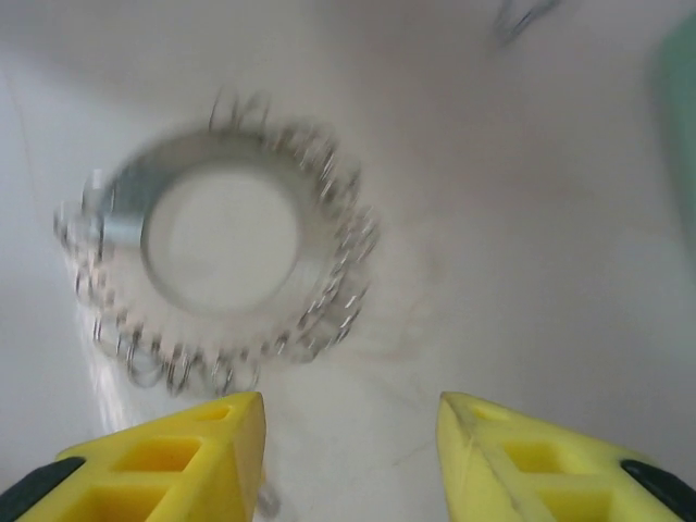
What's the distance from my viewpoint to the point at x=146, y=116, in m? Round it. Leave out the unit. 0.25
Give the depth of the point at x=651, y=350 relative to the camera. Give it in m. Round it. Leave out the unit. 0.25
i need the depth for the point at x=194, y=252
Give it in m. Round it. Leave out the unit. 0.23
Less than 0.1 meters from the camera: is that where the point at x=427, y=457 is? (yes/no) no
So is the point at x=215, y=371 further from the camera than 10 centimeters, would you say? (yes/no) yes
